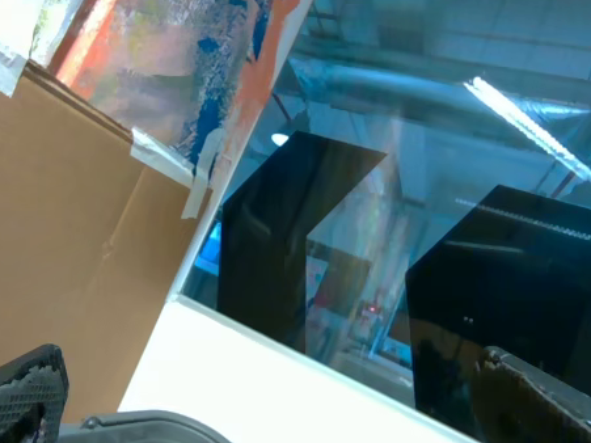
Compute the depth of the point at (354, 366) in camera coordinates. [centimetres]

About 79.0 cm.

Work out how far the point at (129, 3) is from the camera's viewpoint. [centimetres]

About 57.2 cm.

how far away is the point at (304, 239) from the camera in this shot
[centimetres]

About 87.5 cm.

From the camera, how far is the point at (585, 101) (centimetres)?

About 78.6 cm.

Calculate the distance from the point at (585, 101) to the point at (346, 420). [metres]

About 0.706 m.

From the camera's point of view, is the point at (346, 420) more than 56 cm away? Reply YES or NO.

YES.

